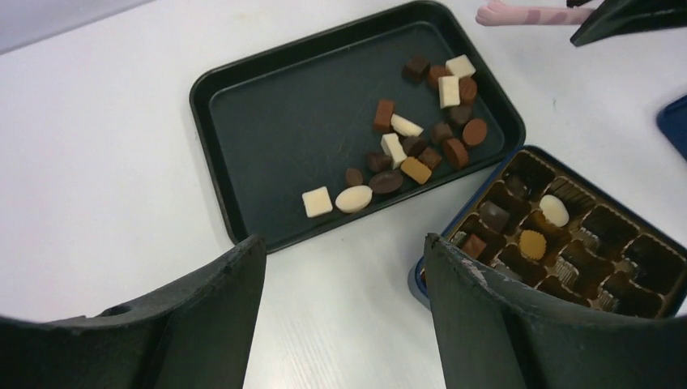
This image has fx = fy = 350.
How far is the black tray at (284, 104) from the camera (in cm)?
40.2
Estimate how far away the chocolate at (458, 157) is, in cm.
37.3
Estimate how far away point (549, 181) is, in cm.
34.5
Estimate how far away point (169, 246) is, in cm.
37.6
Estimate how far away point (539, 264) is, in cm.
33.0
